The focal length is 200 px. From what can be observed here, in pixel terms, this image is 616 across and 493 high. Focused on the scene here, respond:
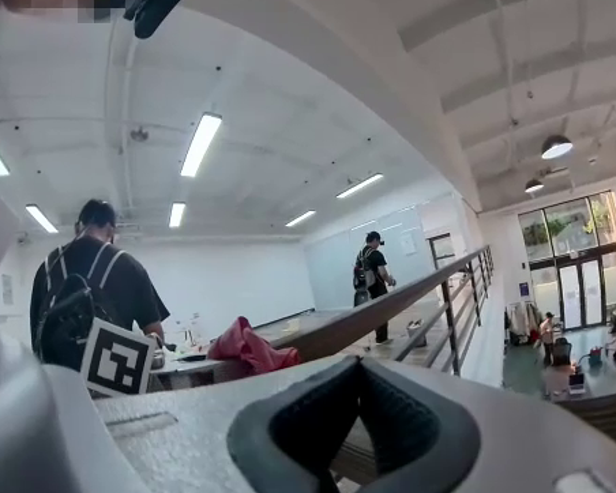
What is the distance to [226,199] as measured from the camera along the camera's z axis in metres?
5.306

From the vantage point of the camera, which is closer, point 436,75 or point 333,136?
point 436,75

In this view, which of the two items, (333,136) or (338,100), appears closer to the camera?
(338,100)

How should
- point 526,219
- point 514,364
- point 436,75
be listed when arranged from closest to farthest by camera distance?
point 436,75, point 514,364, point 526,219

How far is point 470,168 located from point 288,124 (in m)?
4.987

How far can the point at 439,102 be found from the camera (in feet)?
8.421

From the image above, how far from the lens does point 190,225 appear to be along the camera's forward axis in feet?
17.160

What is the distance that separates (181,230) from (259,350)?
5.829 m

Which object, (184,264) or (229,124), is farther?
(184,264)

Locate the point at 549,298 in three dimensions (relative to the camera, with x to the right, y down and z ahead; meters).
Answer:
(7.287, 1.591, 3.453)

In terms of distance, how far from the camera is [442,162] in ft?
6.472

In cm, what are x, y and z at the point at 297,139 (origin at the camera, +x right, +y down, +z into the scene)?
(-24.5, -194.0, 360.5)

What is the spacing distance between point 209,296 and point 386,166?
18.295ft

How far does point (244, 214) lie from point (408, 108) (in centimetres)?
550.2

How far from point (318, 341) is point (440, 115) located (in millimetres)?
3720

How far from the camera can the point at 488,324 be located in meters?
1.692

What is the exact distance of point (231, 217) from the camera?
19.184 ft

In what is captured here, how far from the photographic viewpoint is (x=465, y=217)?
3.291 meters

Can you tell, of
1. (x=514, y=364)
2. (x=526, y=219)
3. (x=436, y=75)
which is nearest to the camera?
(x=436, y=75)

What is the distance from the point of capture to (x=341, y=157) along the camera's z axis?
4.302 meters

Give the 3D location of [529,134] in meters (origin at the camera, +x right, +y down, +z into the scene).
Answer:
(4.875, -2.803, 2.686)

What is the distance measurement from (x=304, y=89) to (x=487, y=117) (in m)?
3.505

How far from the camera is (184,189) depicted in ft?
14.502
